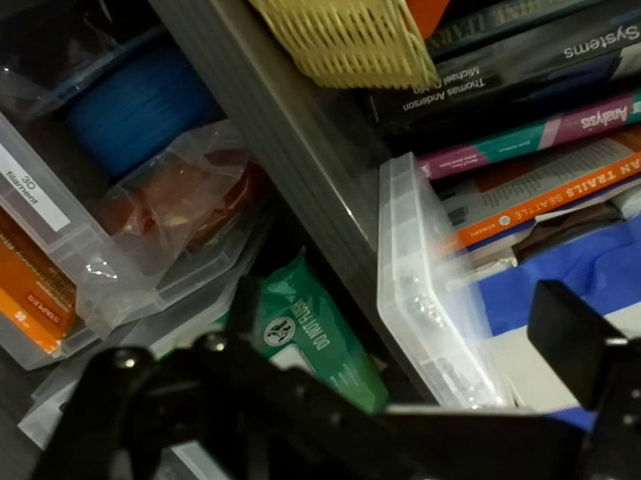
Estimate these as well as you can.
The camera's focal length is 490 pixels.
distance camera to the surface at x=410, y=53 (m)	0.24
the surface at x=191, y=153 observed depth (m)	0.37
farther from lens, the surface at x=342, y=177 or the surface at x=523, y=444	surface at x=342, y=177
depth order the surface at x=360, y=257 vs the surface at x=603, y=167 - farther	surface at x=603, y=167
measured distance the surface at x=342, y=177 to the surface at x=603, y=167 (m)	0.21
camera range to the surface at x=87, y=73 (m)	0.35
